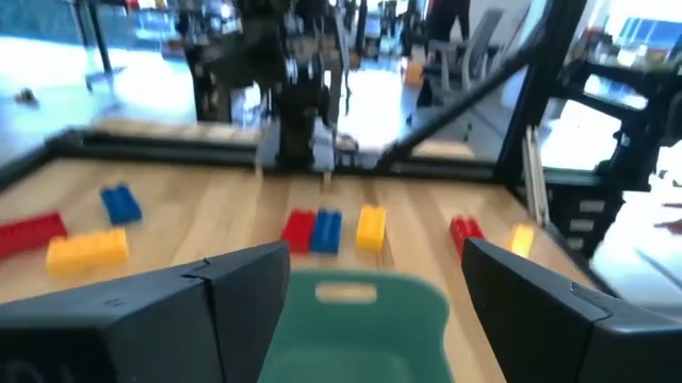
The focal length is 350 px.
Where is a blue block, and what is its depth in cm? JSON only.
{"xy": [124, 212], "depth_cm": 40.7}
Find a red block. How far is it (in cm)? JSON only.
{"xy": [27, 234], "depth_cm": 34.9}
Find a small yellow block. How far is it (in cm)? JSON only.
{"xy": [83, 251], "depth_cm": 33.7}
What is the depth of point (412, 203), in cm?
51.9
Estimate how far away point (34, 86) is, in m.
3.131
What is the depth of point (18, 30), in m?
3.616
